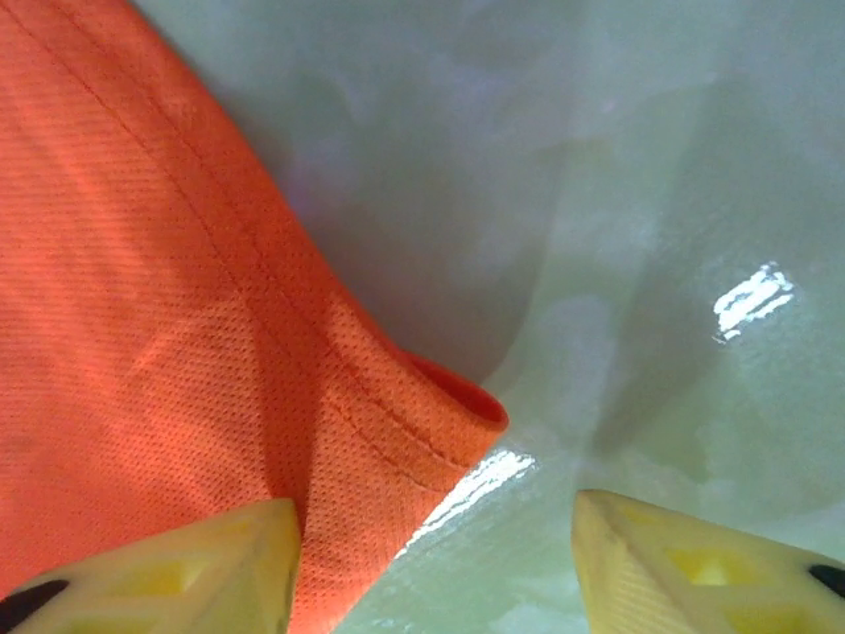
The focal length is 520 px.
- Figure out the distance from the fingertips to the orange-red fabric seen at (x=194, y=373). (Unit: meters) Number only.
= 0.052
